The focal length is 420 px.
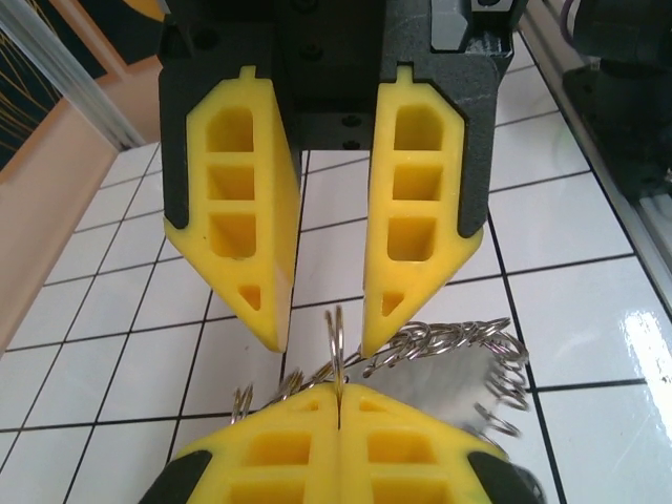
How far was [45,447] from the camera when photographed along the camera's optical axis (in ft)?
1.339

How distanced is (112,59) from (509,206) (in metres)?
0.700

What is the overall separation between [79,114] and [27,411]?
53.9cm

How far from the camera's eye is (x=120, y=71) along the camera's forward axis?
0.729 meters

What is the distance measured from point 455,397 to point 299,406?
0.820ft

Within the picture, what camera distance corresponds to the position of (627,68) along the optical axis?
13.55 inches

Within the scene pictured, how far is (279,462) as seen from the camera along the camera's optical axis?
0.244 feet

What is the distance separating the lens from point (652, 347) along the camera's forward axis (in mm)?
282

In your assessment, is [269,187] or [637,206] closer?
[269,187]

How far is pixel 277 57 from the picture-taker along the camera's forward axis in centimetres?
10.3

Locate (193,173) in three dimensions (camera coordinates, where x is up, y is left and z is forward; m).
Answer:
(0.018, 0.032, 0.094)

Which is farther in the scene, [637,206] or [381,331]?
[637,206]

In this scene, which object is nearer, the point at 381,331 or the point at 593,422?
the point at 381,331

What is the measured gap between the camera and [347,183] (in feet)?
1.626

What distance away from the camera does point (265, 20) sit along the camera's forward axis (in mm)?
100

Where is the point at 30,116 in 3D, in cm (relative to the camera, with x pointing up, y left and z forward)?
(22.3, 48.8, 66.1)

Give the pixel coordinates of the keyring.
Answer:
[455, 344]

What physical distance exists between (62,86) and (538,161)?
2.532 feet
